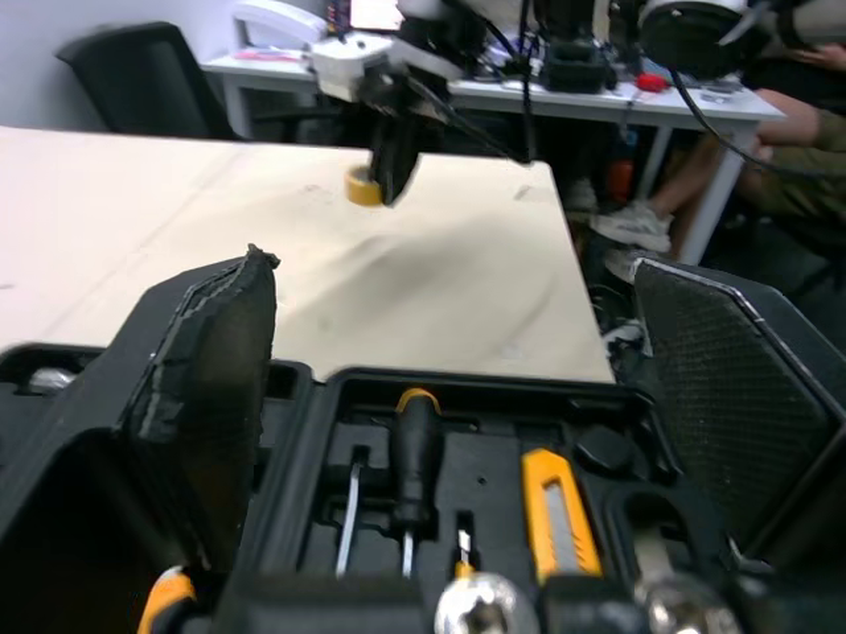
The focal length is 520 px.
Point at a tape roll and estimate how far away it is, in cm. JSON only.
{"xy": [362, 190], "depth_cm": 42.6}
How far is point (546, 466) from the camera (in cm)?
25.7
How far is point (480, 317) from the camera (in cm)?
41.1
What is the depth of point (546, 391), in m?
0.285
